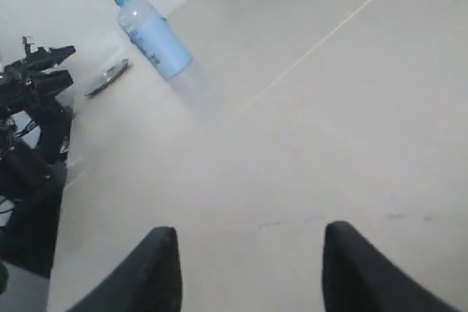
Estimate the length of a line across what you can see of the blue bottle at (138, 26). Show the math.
Actual size ≈ 8.5 cm
Endpoints: (128, 36), (156, 11)
Size in the image = √((156 - 128)² + (36 - 11)²) = 38 px
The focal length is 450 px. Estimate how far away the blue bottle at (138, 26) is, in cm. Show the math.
Depth = focal length × actual size / size in the image = 450 × 8.5 / 38 = 100.7 cm
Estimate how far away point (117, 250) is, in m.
0.576
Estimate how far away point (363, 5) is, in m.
0.701
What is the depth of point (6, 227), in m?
0.962
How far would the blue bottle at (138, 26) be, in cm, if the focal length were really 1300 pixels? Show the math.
Depth = focal length × actual size / size in the image = 1300 × 8.5 / 38 = 290.8 cm
